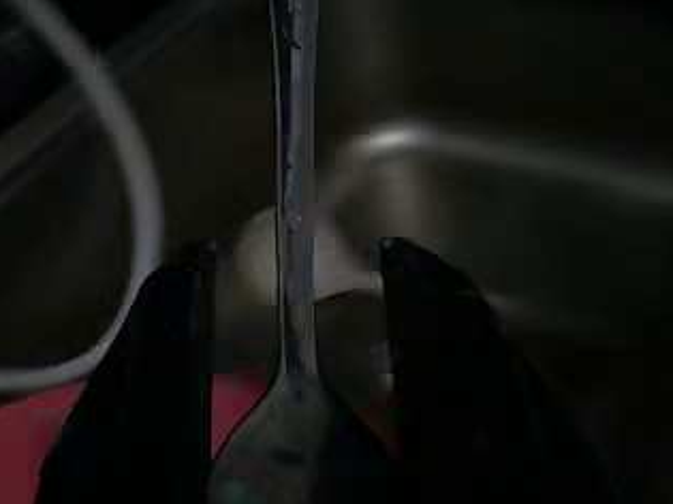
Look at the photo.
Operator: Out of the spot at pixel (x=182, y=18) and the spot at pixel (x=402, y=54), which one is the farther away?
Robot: The spot at pixel (x=402, y=54).
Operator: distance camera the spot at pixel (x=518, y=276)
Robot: 620 millimeters.
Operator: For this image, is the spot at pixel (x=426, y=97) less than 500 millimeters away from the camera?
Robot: No.
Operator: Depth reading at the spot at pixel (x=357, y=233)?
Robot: 655 millimeters.
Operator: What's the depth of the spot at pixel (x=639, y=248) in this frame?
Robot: 594 millimeters.
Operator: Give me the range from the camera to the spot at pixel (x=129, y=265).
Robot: 540 millimeters.
